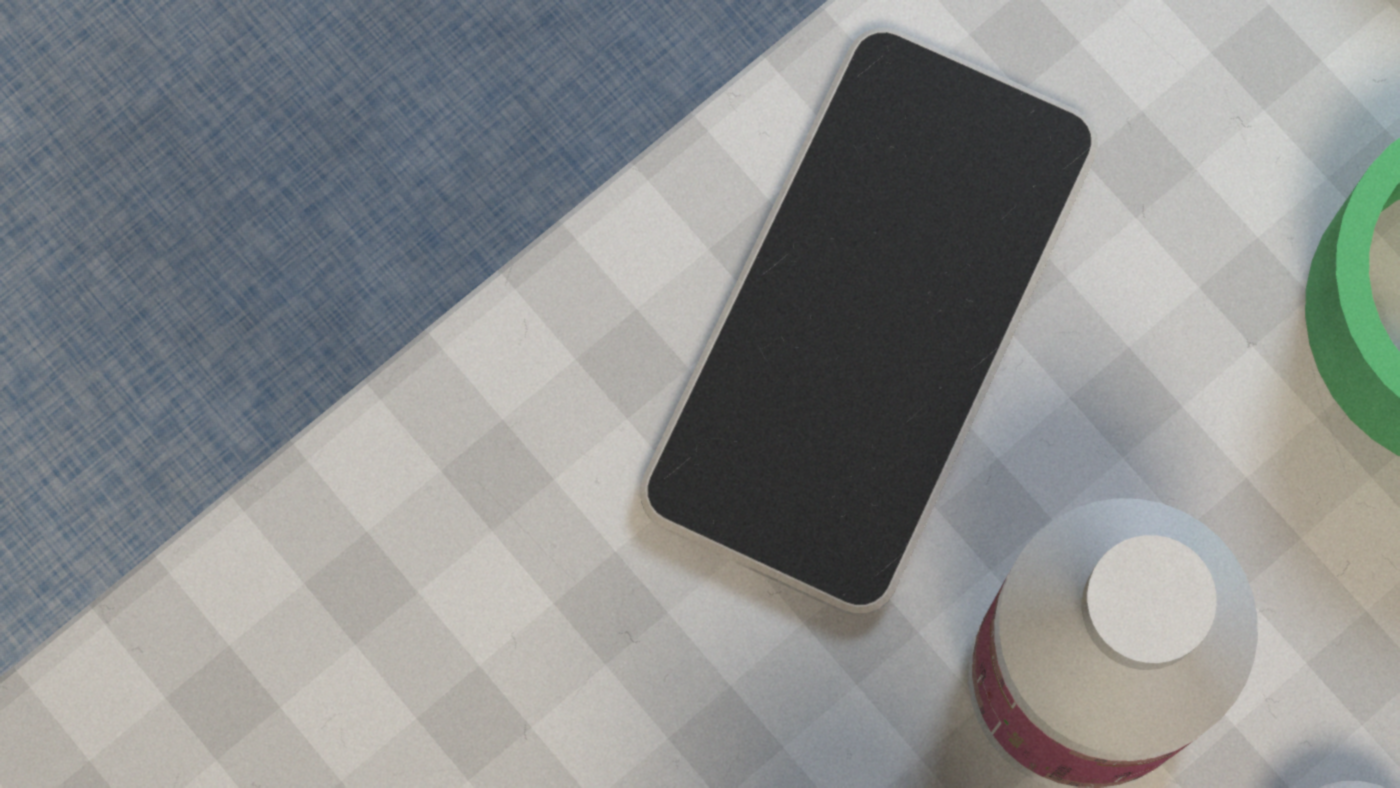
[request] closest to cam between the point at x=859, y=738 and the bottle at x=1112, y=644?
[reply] Closer: the bottle at x=1112, y=644
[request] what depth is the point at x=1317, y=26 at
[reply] It's about 95.1 cm away.
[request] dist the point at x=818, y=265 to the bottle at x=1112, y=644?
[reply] Roughly 19.7 cm in a straight line.
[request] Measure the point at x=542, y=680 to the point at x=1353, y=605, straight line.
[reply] Just about 22.5 cm.
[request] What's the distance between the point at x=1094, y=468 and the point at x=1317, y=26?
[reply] That's roughly 14.6 cm.
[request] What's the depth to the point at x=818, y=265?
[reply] Around 92.8 cm.
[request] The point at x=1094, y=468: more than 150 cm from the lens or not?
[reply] no
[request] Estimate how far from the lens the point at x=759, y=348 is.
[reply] Close to 92.3 cm.
